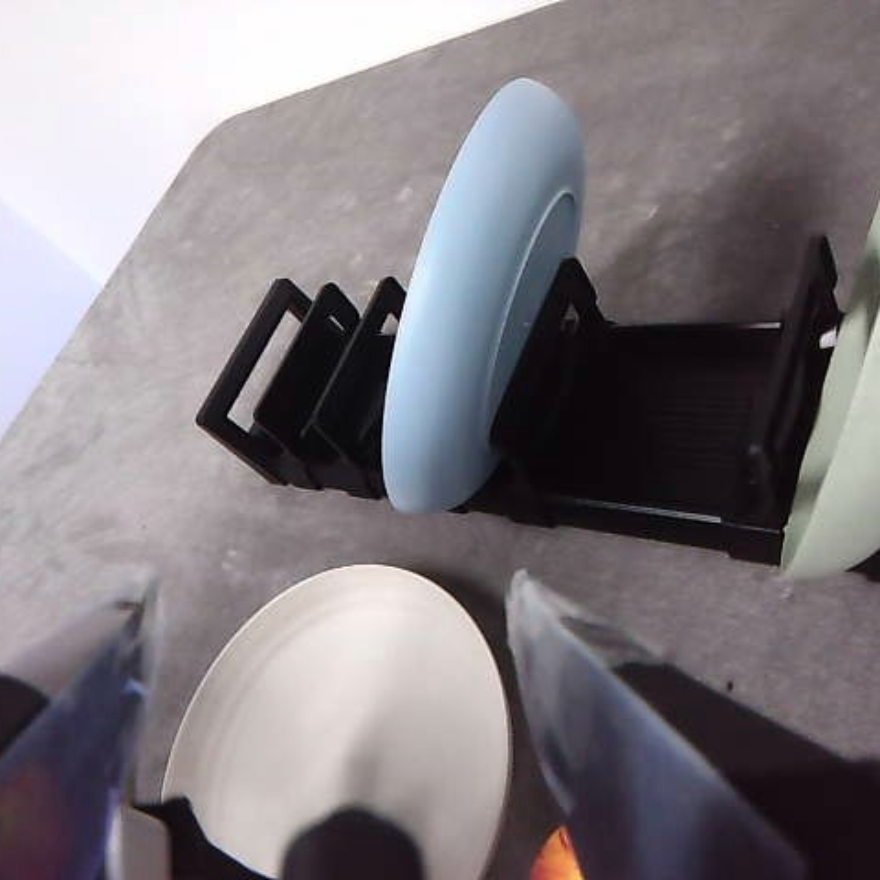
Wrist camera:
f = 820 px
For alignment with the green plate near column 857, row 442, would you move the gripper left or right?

Right.

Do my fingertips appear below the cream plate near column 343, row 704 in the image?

No.

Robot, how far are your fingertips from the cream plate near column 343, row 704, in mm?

~316 mm.

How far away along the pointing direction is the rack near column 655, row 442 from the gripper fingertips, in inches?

~10.0 in.

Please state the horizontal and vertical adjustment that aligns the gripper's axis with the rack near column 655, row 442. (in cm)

15.3 cm right, 7.4 cm down.

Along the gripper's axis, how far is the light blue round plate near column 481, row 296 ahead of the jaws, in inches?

~7.1 in.

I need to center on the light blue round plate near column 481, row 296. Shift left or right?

Right.

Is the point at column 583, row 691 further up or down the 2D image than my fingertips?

Down.

